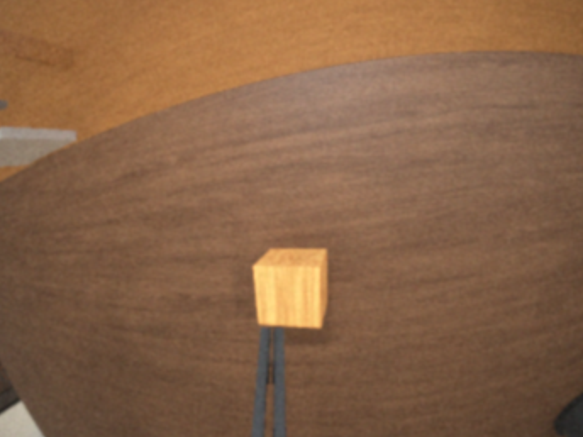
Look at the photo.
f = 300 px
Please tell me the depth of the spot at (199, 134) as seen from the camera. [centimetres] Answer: 30.6 cm
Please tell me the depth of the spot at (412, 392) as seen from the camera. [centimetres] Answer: 30.6 cm
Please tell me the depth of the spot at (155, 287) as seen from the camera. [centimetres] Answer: 35.5 cm
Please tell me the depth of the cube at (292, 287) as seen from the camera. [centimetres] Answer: 25.0 cm
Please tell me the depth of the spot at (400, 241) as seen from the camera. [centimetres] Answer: 28.1 cm
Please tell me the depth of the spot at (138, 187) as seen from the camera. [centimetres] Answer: 33.5 cm
